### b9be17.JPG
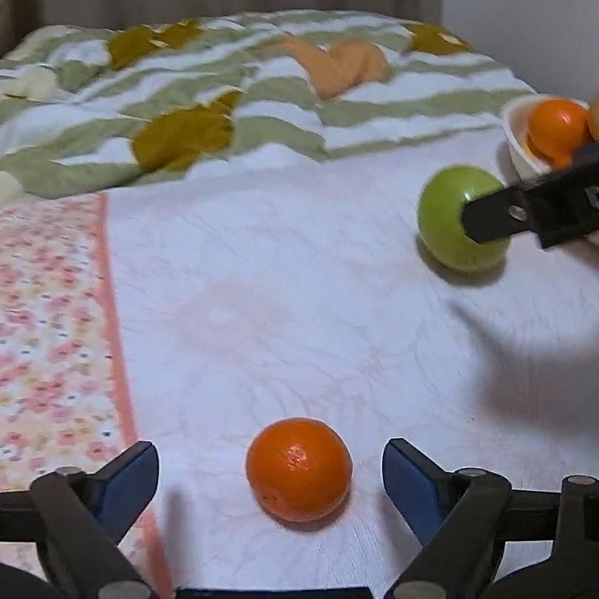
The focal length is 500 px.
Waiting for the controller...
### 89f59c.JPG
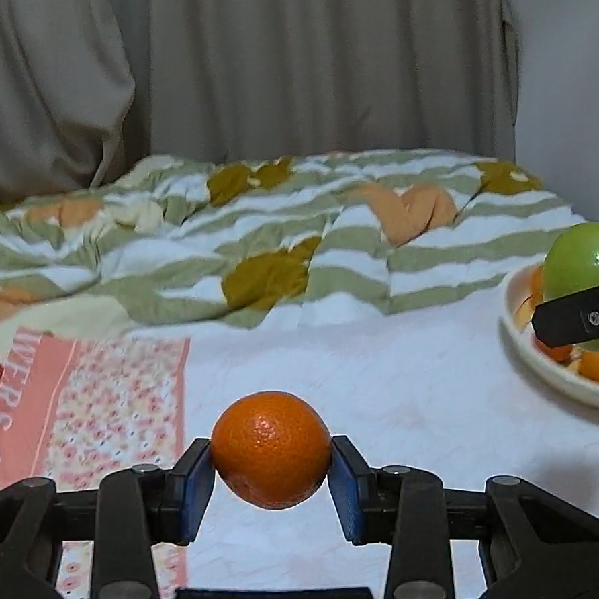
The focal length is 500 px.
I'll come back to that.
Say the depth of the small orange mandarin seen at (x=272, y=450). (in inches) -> 5.2
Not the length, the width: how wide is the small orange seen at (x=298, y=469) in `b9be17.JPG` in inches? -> 1.4
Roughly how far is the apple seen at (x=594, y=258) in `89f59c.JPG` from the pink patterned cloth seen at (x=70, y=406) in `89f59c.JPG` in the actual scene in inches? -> 14.8
